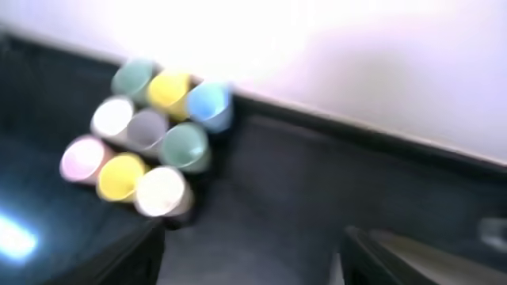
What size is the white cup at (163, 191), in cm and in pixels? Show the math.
Actual size ≈ 8.5 cm
Opposite edges: (135, 191), (192, 191)
Size in the image = 192 − 135 = 57 px
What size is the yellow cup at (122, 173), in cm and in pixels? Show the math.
Actual size ≈ 7.9 cm
Opposite edges: (109, 200), (132, 154)
Size in the image = √((132 − 109)² + (200 − 154)²) = 51 px
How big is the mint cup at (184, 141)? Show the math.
Actual size ≈ 8.0 cm
Opposite edges: (184, 123), (184, 171)
Size in the image = 171 − 123 = 48 px
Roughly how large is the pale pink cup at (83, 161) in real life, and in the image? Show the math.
Actual size ≈ 8.2 cm
Opposite edges: (71, 181), (98, 138)
Size in the image = √((98 − 71)² + (181 − 138)²) = 51 px
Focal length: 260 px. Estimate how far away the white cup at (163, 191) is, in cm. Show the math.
Depth = focal length × actual size ÷ size in the image = 260 × 8.5 ÷ 57 = 38.8 cm
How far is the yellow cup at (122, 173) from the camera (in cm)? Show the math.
Depth = focal length × actual size ÷ size in the image = 260 × 7.9 ÷ 51 = 40.3 cm
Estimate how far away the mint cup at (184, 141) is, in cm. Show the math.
Depth = focal length × actual size ÷ size in the image = 260 × 8.0 ÷ 48 = 43.3 cm
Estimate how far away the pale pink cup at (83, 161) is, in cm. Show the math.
Depth = focal length × actual size ÷ size in the image = 260 × 8.2 ÷ 51 = 41.8 cm
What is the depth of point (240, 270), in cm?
42.0
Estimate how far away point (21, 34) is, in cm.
65.5
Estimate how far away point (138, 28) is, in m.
0.430
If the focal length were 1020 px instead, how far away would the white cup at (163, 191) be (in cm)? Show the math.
Depth = focal length × actual size ÷ size in the image = 1020 × 8.5 ÷ 57 = 152.1 cm
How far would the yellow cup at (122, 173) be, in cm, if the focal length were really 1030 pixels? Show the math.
Depth = focal length × actual size ÷ size in the image = 1030 × 7.9 ÷ 51 = 159.5 cm
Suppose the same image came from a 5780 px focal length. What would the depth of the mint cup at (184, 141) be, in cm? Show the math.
Depth = focal length × actual size ÷ size in the image = 5780 × 8.0 ÷ 48 = 963.3 cm
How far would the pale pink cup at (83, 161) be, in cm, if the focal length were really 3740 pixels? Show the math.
Depth = focal length × actual size ÷ size in the image = 3740 × 8.2 ÷ 51 = 601.3 cm
